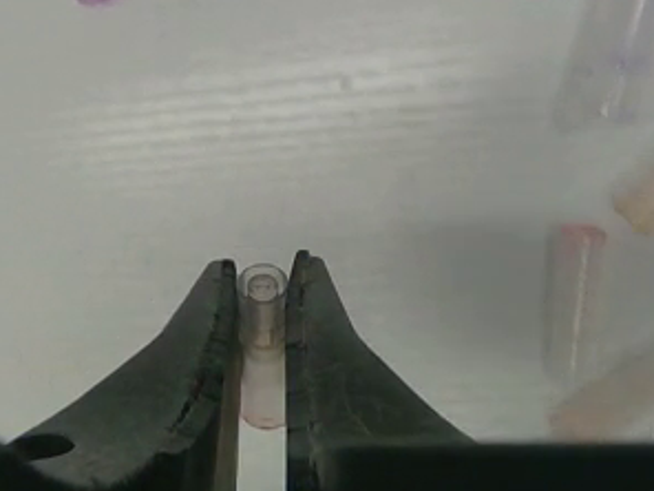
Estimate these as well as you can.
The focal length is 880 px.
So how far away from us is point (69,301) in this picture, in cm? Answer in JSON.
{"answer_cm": 22.9}
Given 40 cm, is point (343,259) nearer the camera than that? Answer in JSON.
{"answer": true}
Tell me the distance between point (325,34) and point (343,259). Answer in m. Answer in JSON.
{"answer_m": 0.052}
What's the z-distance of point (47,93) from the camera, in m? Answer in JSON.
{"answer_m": 0.222}
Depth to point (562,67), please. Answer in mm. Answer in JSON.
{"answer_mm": 180}
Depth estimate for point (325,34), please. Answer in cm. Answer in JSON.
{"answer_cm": 19.5}
